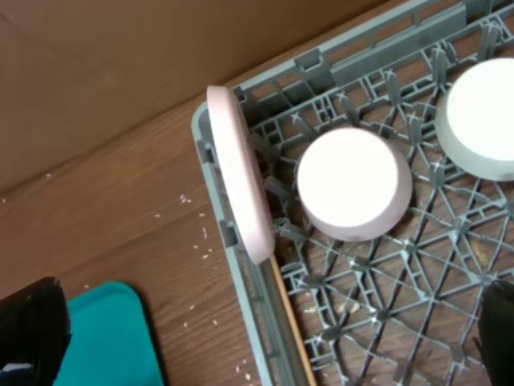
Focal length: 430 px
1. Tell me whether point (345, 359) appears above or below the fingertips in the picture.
Below
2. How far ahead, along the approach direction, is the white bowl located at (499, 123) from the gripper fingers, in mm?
Approx. 283 millimetres
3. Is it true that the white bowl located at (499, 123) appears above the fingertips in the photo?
Yes
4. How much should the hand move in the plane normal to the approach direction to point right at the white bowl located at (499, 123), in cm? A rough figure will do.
Right 20 centimetres, then down 7 centimetres
